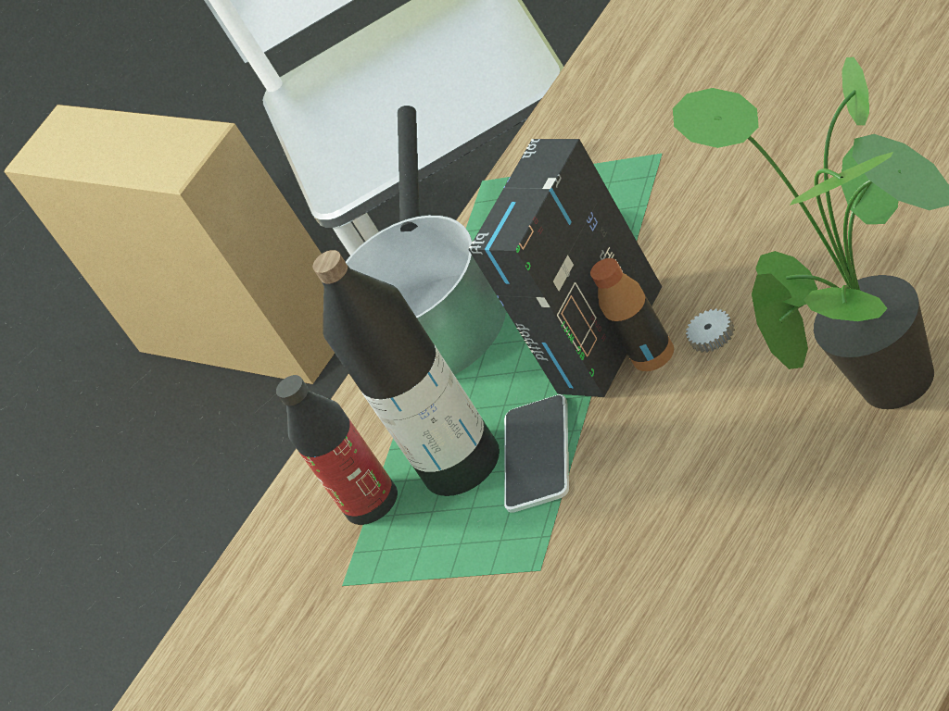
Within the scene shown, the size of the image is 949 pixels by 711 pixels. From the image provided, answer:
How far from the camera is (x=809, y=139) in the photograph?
2996 mm

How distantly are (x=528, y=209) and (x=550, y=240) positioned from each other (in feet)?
0.127

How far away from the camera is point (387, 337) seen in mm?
2708

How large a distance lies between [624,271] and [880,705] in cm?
62.9

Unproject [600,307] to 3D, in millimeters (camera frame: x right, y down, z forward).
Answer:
(129, -49, 2839)

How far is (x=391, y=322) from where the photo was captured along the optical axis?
2.706 meters

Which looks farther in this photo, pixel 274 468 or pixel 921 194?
pixel 274 468

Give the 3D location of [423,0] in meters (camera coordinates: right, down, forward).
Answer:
(-0.081, -0.571, 4.428)

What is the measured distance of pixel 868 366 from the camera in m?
2.609

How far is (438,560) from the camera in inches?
110.10

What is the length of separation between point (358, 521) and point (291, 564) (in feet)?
0.276

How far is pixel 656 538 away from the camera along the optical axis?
268.6 centimetres

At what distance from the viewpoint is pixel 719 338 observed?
2824 mm

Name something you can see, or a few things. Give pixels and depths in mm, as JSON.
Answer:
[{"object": "bottle", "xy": [336, 453], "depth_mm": 2812}]

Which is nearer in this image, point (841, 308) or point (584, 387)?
point (841, 308)

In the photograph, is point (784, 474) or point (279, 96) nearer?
point (784, 474)

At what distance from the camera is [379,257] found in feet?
10.061

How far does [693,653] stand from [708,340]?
39.5 centimetres
